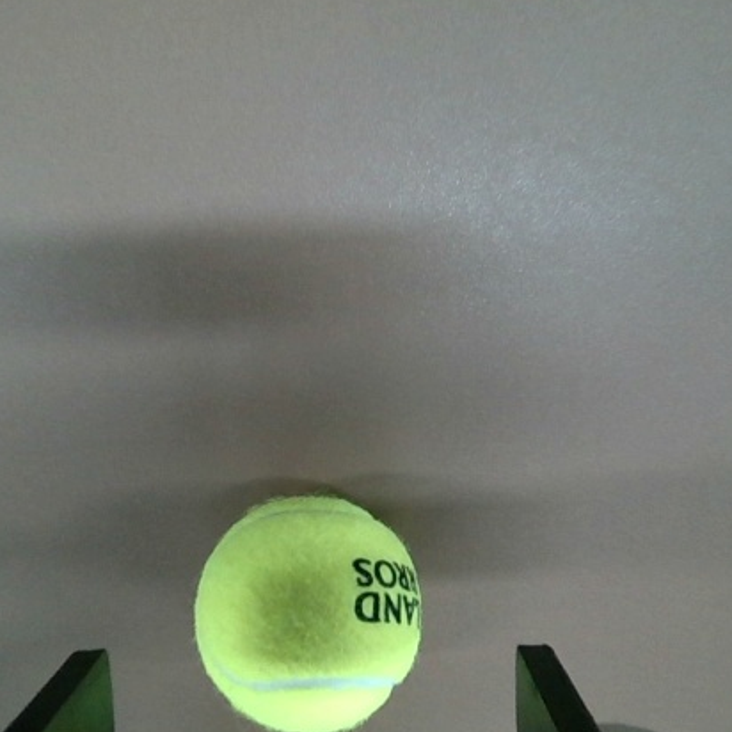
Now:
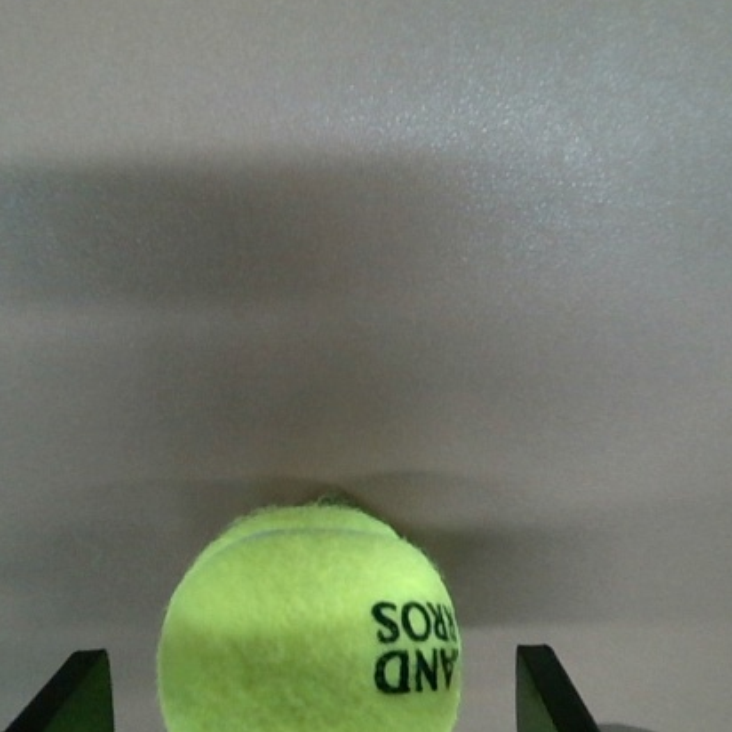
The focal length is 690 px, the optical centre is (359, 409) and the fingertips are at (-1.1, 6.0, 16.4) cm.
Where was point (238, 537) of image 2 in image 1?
[256, 517]
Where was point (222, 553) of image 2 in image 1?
[245, 528]
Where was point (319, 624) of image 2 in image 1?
[315, 571]
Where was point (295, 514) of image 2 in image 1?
[298, 501]
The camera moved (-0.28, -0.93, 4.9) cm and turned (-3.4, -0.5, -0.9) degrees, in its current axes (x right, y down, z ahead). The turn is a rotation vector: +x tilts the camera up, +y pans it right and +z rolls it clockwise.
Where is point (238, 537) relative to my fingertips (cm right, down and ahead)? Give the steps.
Same point in image 1: (256, 517)
Lens distortion: small
Without the rotation = (256, 517) rotated by (3.4, 0.5, 0.9) degrees = (262, 474)
Disparity in y = 474 − 537 = -63 px
Pixels from centre = 474 − 409 = 65 px
Depth = (focal length × move down − pixels from centre × move ahead) / disparity = (690 × (-0.93) − 65 × 4.9) / (-63) = (-641.7 − 318.5) / (-63) = -960.2 / (-63) = 15.2 cm
Right of the camera = (x − centre x) × depth / focal length = (238 − 359) × 15.2 / 690 = -2.7 cm
Down from the camera = (y − centre y) × depth / focal length = (537 − 409) × 15.2 / 690 = 2.8 cm
Offset = (right, down, depth) − fingertips = (-2.7, 2.8, 15.2) − (-1.1, 6.0, 16.4) = (-1.6, -3.2, -1.2) cm
If I closed now, would that point be between the fingertips? no
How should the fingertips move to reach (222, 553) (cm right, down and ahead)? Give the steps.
Same point in image 1: (245, 528)
Lens distortion: small
Without the rotation = (245, 528) rotated by (3.4, 0.5, 0.9) degrees = (251, 484)
Disparity in y = 484 − 553 = -69 px
Pixels from centre = 484 − 409 = 75 px
Depth = (focal length × move down − pixels from centre × move ahead) / disparity = (690 × (-0.93) − 75 × 4.9) / (-69) = (-641.7 − 367.5) / (-69) = -1009.2 / (-69) = 14.6 cm
Right of the camera = (x − centre x) × depth / focal length = (222 − 359) × 14.6 / 690 = -2.9 cm
Down from the camera = (y − centre y) × depth / focal length = (553 − 409) × 14.6 / 690 = 3.0 cm
Offset = (right, down, depth) − fingertips = (-2.9, 3.0, 14.6) − (-1.1, 6.0, 16.4) = (-1.8, -3.0, -1.8) cm
If I closed now, would that point be between the fingertips? no
